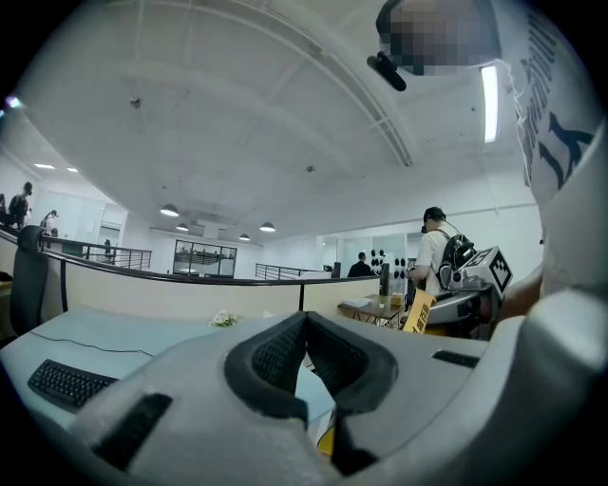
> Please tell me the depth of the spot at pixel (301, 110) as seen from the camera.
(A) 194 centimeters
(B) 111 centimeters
A
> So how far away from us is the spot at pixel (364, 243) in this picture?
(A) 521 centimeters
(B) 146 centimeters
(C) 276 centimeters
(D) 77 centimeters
A
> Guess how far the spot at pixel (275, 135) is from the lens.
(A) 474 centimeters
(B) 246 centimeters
B
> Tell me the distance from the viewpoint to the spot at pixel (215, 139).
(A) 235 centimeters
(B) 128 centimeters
A
